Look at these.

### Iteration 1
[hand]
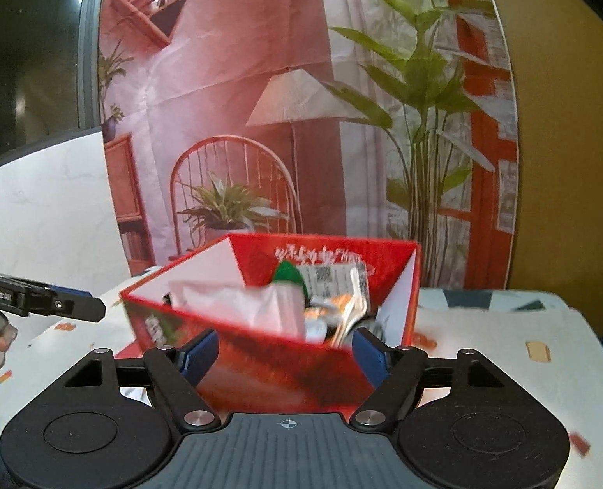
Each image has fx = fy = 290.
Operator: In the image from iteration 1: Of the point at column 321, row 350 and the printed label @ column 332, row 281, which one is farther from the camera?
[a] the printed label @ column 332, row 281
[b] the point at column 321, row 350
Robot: a
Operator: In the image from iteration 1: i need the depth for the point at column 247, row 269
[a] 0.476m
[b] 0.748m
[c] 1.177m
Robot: a

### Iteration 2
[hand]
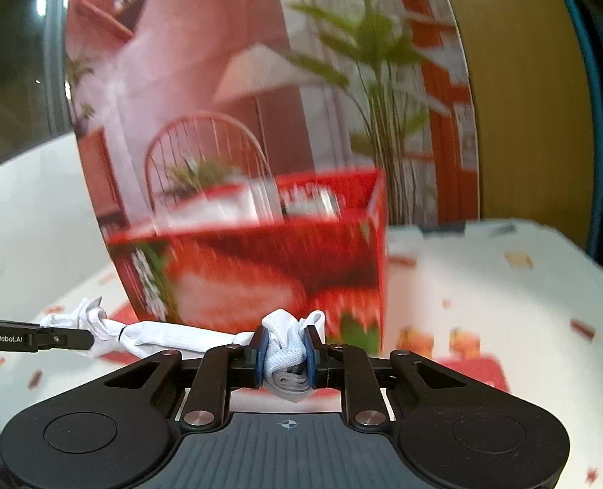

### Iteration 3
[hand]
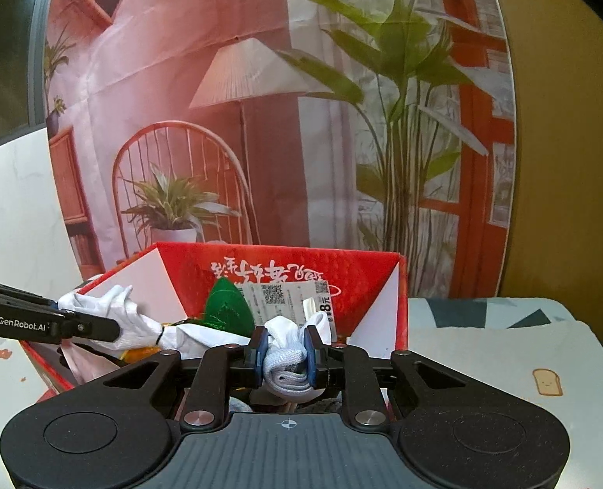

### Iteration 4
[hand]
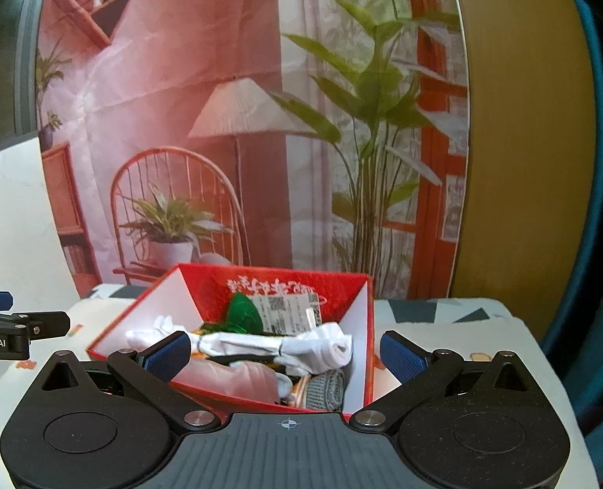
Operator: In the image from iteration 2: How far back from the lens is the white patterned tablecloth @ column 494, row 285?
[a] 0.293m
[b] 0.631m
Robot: a
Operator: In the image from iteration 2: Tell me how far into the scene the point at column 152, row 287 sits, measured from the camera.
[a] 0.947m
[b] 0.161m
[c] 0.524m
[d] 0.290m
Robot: d
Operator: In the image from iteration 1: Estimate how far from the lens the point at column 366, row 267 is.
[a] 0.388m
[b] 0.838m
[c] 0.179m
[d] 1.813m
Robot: a
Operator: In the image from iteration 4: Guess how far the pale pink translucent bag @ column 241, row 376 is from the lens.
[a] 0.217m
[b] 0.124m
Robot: a
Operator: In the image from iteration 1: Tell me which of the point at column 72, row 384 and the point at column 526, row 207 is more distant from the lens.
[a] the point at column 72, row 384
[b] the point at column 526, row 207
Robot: b
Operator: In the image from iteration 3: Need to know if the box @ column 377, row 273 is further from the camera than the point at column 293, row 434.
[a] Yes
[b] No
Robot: a
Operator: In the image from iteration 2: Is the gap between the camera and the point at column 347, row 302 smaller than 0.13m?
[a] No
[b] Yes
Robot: a
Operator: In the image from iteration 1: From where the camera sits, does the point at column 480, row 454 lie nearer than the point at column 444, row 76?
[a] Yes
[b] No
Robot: a
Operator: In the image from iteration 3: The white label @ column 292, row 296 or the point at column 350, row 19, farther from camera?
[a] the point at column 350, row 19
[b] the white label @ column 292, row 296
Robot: a
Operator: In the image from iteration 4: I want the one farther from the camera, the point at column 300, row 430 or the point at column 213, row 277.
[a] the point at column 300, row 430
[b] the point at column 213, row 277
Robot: b
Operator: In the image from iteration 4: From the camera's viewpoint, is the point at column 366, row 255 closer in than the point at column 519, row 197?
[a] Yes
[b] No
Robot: b
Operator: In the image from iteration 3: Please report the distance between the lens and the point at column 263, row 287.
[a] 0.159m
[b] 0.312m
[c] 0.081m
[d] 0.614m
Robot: b
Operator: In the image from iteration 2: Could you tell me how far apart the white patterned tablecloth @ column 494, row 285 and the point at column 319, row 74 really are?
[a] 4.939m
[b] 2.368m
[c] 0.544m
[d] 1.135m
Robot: c
